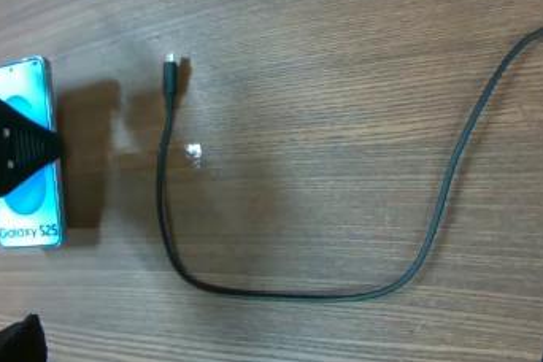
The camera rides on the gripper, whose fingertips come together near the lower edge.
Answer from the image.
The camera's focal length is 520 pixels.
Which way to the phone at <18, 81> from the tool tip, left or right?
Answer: left
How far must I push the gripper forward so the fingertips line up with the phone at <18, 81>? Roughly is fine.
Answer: 31cm
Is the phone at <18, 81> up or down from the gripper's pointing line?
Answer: down
